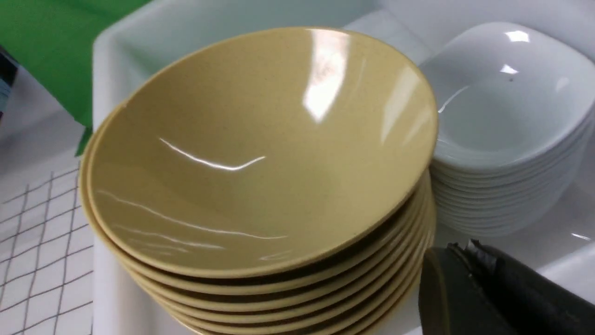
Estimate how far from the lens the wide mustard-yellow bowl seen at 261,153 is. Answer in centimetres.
roughly 34.8 centimeters
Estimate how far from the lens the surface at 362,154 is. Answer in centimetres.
roughly 29.8 centimeters
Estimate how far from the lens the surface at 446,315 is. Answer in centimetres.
roughly 9.0 centimeters
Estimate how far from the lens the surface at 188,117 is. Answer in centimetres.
roughly 33.3 centimeters
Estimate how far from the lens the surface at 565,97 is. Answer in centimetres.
roughly 26.7 centimeters
